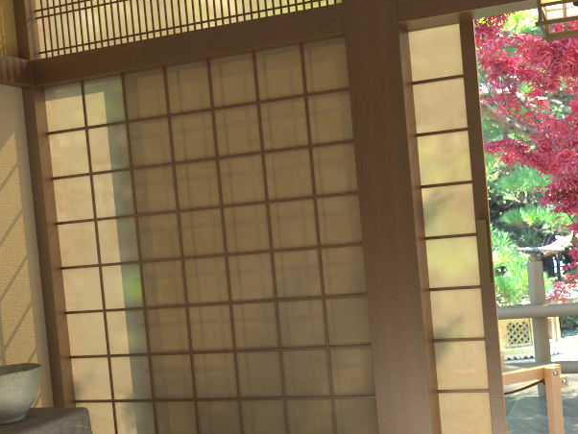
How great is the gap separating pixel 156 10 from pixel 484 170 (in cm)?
189

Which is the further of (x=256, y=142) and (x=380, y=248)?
(x=256, y=142)

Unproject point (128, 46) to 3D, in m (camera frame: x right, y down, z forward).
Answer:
(-0.83, -0.88, 4.48)

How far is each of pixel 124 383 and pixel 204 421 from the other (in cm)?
51

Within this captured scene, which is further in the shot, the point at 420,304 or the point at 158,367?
the point at 158,367

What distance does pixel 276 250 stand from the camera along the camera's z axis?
14.0ft

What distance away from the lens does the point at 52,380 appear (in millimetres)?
4691

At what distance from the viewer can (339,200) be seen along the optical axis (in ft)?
13.6

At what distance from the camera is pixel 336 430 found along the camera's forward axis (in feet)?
13.7

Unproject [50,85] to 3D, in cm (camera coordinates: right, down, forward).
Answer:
(-130, -71, 473)

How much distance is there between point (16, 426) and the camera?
3.59 meters

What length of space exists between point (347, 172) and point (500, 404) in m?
1.33

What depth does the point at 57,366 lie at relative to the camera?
4678 mm

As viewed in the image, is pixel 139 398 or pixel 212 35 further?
pixel 139 398

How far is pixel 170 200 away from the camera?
450cm

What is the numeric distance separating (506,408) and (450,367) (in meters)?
2.27

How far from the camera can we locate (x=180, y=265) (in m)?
4.49

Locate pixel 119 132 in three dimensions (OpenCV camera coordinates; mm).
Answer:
(-907, -453, 4609)

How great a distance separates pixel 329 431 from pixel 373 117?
5.12 ft

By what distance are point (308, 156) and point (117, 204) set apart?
3.69 ft

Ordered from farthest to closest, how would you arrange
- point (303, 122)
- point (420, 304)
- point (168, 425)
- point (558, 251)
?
1. point (558, 251)
2. point (168, 425)
3. point (303, 122)
4. point (420, 304)

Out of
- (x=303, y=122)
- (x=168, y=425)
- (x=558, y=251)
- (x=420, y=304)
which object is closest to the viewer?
(x=420, y=304)

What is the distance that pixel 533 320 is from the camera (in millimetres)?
6450
